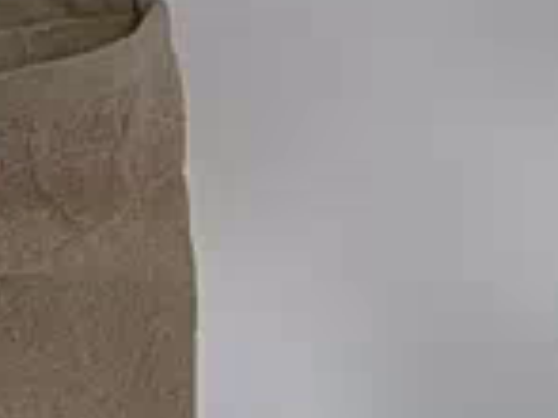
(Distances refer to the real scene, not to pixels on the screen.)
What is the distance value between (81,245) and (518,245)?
31.7 cm

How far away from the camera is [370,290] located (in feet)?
1.37

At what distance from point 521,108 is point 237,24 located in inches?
8.43

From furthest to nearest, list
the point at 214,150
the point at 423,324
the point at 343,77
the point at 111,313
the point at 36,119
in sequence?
the point at 423,324
the point at 343,77
the point at 214,150
the point at 111,313
the point at 36,119

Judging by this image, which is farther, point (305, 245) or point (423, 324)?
point (423, 324)

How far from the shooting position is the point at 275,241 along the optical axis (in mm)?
358

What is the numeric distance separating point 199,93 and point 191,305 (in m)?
0.08

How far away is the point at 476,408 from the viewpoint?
0.53m

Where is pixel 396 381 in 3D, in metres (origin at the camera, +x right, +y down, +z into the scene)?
(0.057, 0.088, 0.458)

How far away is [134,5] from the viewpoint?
0.775 ft

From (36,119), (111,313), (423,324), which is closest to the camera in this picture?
(36,119)

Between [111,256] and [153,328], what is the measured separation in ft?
0.13

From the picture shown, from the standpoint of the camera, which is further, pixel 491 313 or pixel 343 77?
pixel 491 313

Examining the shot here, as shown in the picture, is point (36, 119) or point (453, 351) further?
point (453, 351)

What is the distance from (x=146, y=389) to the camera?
301 millimetres

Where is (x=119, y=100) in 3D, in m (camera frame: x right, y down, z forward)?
(-0.046, -0.031, 0.236)

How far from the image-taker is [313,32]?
33.9cm

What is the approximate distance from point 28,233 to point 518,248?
339 millimetres

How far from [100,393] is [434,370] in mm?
241

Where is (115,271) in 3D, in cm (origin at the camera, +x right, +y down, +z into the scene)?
(-5.4, 2.1, 27.0)

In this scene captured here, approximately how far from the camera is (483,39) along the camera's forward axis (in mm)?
426

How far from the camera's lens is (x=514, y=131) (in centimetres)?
47.0

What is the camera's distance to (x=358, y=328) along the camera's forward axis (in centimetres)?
42.1
